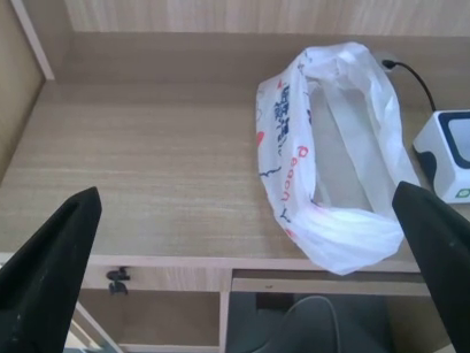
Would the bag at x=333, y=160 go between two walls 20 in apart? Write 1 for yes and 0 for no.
1
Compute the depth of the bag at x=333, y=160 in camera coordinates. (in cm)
Approximately 52.4 cm.
